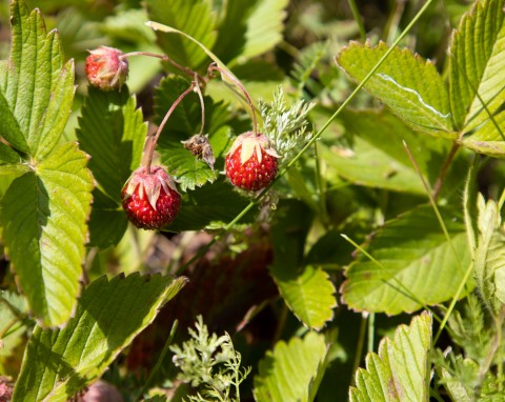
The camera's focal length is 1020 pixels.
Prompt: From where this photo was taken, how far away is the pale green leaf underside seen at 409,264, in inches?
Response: The pale green leaf underside seen at 409,264 sits about 9.3 in away.

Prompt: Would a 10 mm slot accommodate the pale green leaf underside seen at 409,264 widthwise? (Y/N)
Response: N

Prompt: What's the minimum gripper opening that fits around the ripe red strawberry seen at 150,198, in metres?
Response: Looks like 0.013 m.

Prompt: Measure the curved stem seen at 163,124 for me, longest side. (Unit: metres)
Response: I'd guess 0.021 m.

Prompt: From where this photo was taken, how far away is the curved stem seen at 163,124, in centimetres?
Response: Estimated at 22.1 cm.

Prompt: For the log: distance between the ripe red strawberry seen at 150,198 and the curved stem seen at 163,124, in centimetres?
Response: ~1.9 cm

